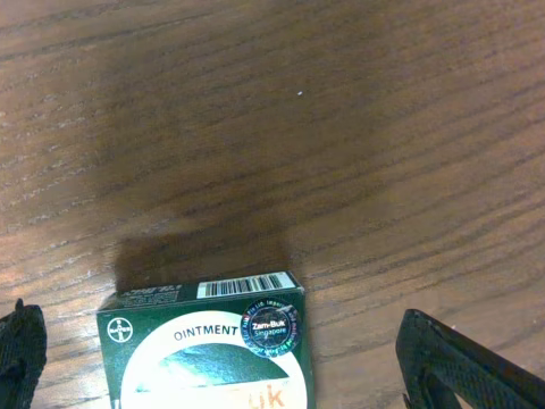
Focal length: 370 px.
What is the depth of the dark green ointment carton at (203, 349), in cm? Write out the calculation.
Real span ≈ 6.0 cm
Edge pixels: (103, 359), (307, 339)
Apparent span = sqrt((307 - 103)^2 + (359 - 339)^2) = 205 px
Distance from the camera = focal length * real span / apparent span = 370 * 6.0 / 205 = 10.8 cm
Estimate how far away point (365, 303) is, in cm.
13.3
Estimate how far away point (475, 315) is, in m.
0.133
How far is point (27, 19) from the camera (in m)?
0.128
